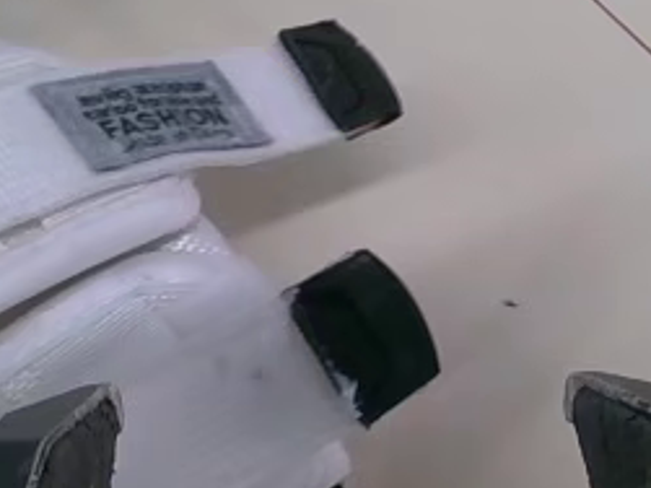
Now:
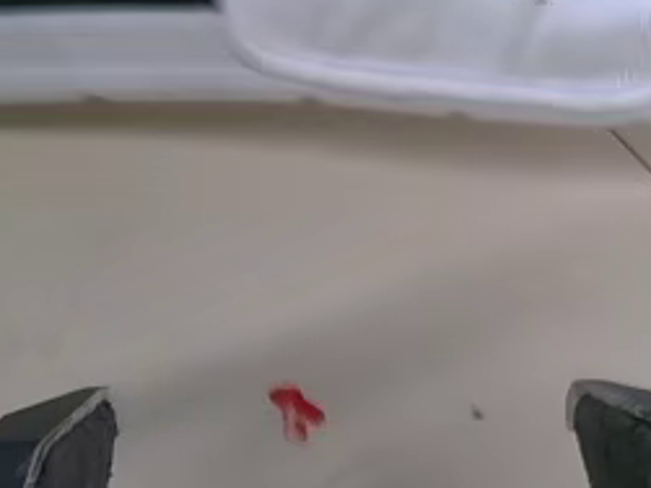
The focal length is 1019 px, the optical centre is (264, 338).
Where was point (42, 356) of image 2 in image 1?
hidden
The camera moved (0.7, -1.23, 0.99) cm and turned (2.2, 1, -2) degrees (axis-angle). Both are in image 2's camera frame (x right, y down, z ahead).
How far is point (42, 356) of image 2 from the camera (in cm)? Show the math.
Match in image 1: hidden, so can't triangulate
Depth by eye ≈ 22.0 cm
